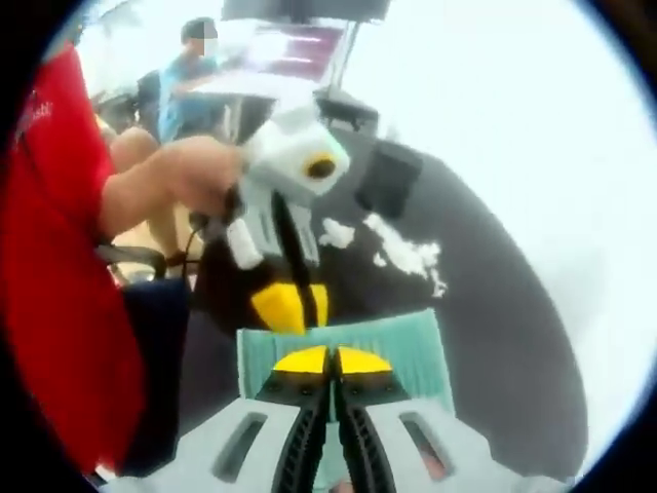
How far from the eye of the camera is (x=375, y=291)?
0.236m

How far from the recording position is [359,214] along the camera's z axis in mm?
330

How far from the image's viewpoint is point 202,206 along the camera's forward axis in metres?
0.184

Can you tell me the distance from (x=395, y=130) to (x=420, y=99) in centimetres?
27.0

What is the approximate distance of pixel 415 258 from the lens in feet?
0.933

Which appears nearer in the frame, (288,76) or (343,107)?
(288,76)

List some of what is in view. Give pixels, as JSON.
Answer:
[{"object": "dark chair seat", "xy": [159, 308]}]

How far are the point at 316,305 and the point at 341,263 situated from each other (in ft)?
0.297

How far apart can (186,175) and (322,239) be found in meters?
0.174

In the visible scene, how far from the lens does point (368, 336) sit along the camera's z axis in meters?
0.132

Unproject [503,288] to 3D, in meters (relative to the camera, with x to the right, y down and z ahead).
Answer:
(0.320, 0.074, 0.301)

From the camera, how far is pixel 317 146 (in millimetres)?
148

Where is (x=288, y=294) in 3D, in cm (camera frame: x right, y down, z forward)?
(-2.7, 3.0, 13.8)

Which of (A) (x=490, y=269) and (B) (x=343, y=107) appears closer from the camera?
(A) (x=490, y=269)

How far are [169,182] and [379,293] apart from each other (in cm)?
25.9

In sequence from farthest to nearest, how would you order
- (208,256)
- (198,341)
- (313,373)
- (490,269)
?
(490,269) > (208,256) > (198,341) > (313,373)

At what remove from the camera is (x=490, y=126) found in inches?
19.71

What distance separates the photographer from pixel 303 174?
16.5cm
